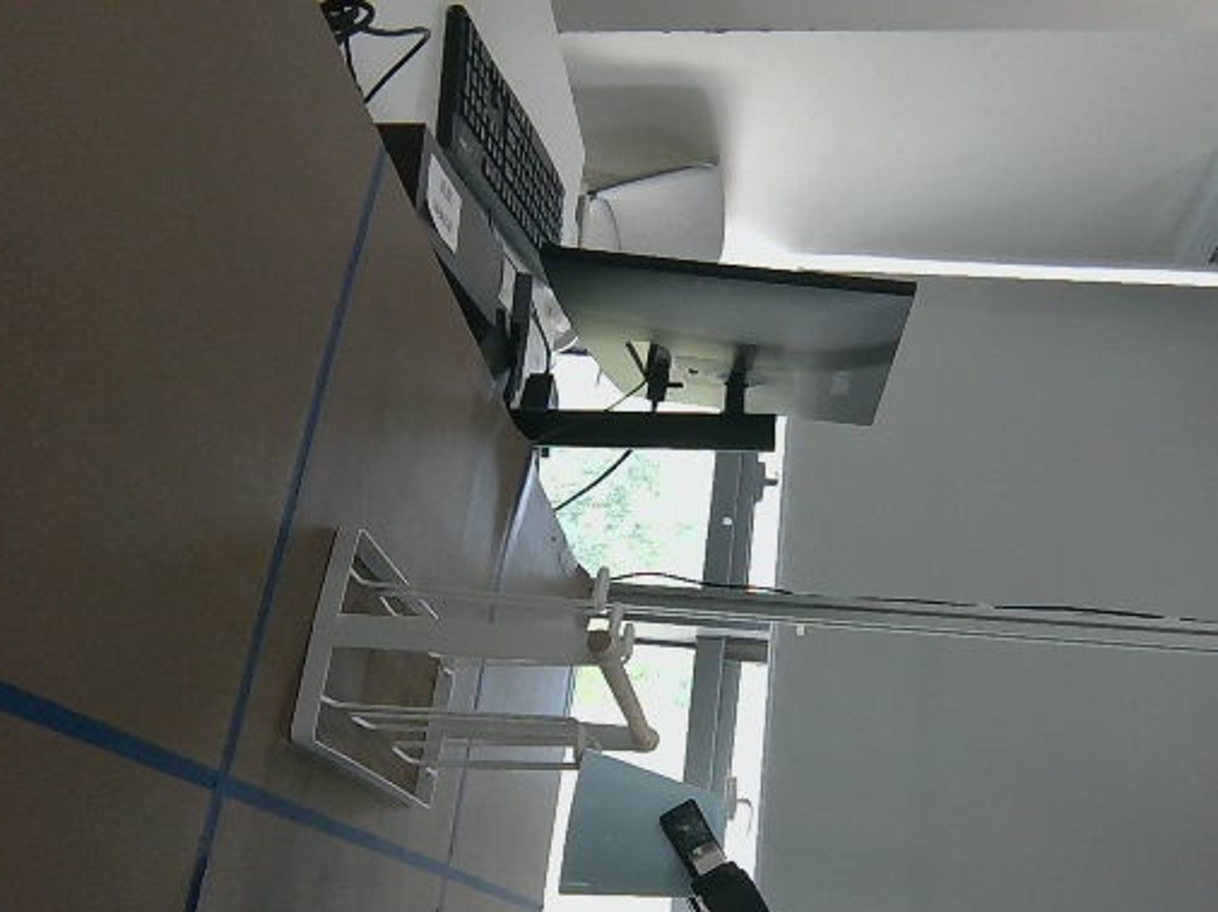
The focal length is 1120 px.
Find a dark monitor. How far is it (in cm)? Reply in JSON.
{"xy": [769, 342], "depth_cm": 106.6}
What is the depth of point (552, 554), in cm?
120.3
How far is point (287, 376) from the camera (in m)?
0.591
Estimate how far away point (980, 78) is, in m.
2.173
